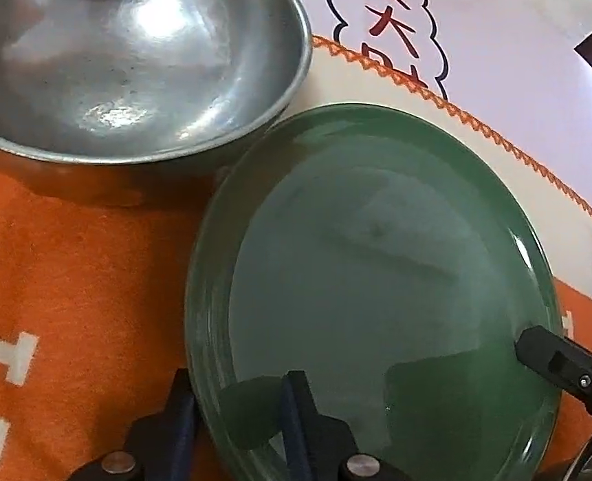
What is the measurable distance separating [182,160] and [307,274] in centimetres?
6.9

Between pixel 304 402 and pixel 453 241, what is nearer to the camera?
pixel 304 402

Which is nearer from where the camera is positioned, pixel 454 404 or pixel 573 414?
pixel 454 404

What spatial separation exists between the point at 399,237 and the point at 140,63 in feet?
0.38

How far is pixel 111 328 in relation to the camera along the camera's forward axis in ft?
0.39

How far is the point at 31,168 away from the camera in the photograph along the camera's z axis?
0.08 metres

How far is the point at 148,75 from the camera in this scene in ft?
0.40

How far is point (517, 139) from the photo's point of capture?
0.25 meters

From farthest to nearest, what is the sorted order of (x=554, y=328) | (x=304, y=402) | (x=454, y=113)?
1. (x=454, y=113)
2. (x=554, y=328)
3. (x=304, y=402)

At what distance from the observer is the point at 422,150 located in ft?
0.59

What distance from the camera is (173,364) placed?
12.2 centimetres

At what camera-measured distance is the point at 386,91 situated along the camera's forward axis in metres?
0.21

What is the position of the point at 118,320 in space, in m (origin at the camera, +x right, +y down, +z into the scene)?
(-0.054, 0.024, 0.119)

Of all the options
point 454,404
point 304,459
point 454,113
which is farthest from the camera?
point 454,113

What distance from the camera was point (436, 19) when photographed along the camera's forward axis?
0.28 metres

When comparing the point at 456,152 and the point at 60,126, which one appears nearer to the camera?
the point at 60,126

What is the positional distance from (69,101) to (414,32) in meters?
0.23

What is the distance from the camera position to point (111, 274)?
123 mm

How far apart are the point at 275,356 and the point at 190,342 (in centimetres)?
3.0

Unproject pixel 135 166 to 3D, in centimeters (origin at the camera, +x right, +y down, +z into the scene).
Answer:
(-3.2, -1.6, 8.1)

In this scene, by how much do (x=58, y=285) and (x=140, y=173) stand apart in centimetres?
5.7

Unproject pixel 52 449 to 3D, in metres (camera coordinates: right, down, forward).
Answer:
(-0.069, 0.060, 0.097)

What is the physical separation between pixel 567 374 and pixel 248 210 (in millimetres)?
148
